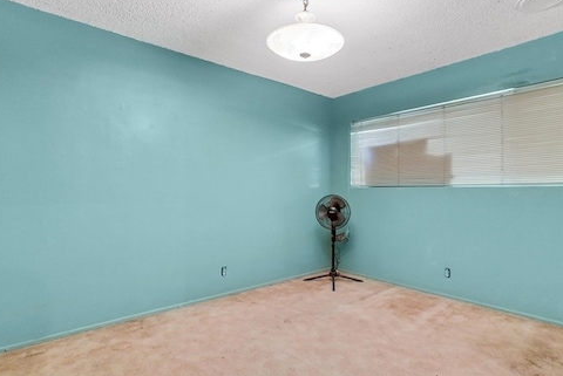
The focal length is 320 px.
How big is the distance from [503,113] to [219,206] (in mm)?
3100

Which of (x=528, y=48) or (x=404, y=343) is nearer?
(x=404, y=343)

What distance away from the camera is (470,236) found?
3.18 m

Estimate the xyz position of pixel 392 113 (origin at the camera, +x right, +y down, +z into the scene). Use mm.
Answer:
(1431, -951, 4005)

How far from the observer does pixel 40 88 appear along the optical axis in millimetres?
2645

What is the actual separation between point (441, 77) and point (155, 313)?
154 inches

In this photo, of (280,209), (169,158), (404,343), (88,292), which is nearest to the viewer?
(404,343)

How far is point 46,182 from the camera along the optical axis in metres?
2.63

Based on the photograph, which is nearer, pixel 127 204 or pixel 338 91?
pixel 127 204

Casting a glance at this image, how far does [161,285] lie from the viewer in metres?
3.14

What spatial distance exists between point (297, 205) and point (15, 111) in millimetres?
2928

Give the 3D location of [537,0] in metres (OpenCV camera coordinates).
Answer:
(1.87, -1.36, 2.25)

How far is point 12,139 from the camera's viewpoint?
99.1 inches

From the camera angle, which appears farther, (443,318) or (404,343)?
(443,318)

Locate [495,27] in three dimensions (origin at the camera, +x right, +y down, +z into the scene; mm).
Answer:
(1836, -1366, 2655)

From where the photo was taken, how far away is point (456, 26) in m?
2.66

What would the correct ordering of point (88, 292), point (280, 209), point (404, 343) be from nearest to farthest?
point (404, 343) → point (88, 292) → point (280, 209)

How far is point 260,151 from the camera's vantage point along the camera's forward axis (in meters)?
3.95

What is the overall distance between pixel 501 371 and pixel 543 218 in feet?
5.08

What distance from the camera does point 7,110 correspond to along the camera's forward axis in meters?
2.51

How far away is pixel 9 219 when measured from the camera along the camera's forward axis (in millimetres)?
2477

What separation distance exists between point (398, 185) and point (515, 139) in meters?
1.34

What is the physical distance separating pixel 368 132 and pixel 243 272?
2495mm
